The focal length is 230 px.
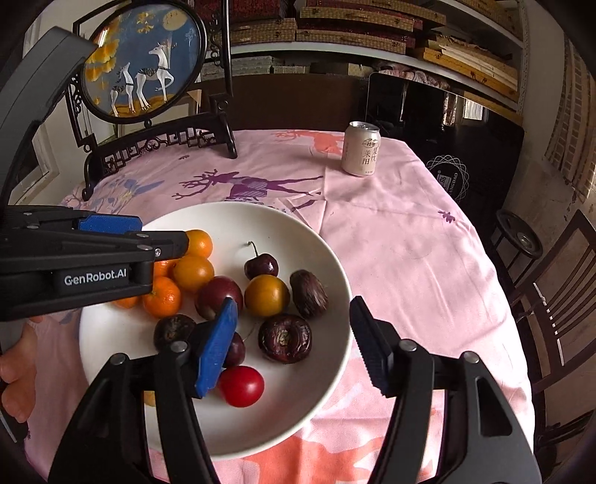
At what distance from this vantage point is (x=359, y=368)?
0.517ft

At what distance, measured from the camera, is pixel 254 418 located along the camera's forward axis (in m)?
0.121

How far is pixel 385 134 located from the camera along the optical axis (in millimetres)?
915

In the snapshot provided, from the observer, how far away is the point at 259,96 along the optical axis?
0.941 m

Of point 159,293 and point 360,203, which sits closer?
point 159,293

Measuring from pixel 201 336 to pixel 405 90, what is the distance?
110.9cm

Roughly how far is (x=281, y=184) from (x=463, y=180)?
1.096 meters

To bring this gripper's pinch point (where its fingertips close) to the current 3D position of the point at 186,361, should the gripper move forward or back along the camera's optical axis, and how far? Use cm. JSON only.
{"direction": "back", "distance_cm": 6.1}

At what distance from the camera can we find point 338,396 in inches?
5.58

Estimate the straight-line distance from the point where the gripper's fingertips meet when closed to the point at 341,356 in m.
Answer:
0.050

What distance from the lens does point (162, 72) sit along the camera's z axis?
0.316m

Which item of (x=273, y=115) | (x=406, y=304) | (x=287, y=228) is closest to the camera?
(x=406, y=304)

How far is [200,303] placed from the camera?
16.3 centimetres

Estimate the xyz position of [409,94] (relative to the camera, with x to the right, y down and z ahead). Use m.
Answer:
(0.507, -0.658, 0.762)

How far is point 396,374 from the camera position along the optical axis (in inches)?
2.59

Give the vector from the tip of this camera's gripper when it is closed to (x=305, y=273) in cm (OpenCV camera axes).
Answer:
(0.7, -1.2, 5.2)

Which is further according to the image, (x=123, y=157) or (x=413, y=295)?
(x=123, y=157)

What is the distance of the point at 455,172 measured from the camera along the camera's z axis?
0.918m

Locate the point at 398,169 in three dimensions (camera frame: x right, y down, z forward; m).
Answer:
(0.204, -0.144, 0.403)

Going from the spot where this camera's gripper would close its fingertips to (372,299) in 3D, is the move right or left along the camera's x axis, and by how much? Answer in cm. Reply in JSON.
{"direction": "right", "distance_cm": 7.2}

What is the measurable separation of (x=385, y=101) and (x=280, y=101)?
0.486 m

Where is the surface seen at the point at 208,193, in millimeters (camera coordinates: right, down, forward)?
(-132, -76, 326)

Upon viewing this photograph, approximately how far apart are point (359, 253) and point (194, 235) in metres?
0.174

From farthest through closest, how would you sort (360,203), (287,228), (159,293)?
(360,203), (287,228), (159,293)

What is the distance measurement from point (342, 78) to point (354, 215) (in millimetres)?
898

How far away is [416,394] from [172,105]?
0.564 m

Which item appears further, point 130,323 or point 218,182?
point 218,182
